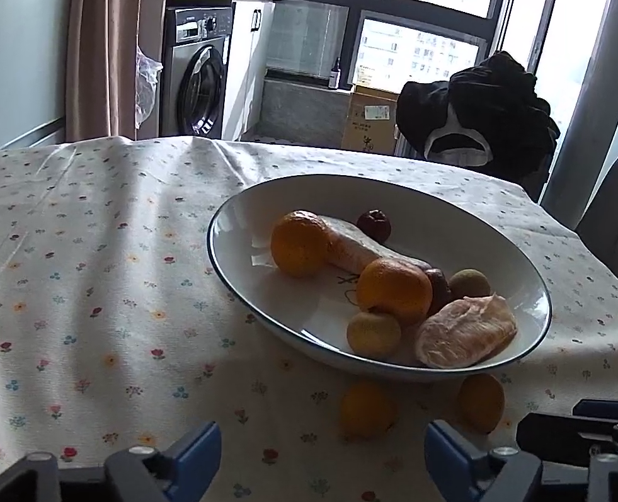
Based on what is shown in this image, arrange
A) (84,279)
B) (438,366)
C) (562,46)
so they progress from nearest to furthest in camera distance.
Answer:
(438,366) < (84,279) < (562,46)

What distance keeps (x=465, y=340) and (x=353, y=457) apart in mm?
84

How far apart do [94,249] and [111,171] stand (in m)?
0.136

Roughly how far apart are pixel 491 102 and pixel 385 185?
93.3 centimetres

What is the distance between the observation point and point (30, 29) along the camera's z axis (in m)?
0.835

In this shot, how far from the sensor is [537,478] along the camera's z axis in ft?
0.255

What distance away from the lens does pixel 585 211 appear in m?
1.166

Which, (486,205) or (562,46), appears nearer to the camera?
(486,205)

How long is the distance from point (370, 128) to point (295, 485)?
2422 millimetres

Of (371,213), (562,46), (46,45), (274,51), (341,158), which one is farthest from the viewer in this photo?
(274,51)

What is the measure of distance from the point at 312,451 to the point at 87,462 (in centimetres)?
9.8

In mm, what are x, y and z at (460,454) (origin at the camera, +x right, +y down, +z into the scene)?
(38, 50, 104)

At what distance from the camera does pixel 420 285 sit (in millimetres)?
245

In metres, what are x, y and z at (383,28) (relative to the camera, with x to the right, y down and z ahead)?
(0.436, -1.375, 2.619)

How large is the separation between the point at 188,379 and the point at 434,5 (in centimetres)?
279.6

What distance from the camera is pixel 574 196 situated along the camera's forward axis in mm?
1208

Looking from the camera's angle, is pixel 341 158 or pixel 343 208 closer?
pixel 343 208

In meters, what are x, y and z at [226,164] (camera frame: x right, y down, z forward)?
(-0.079, -0.085, 0.444)

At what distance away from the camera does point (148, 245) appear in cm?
30.8

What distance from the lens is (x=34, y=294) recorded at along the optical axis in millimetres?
245

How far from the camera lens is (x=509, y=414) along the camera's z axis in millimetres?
223

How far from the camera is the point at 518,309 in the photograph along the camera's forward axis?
0.873ft

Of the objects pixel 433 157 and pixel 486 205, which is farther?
pixel 433 157
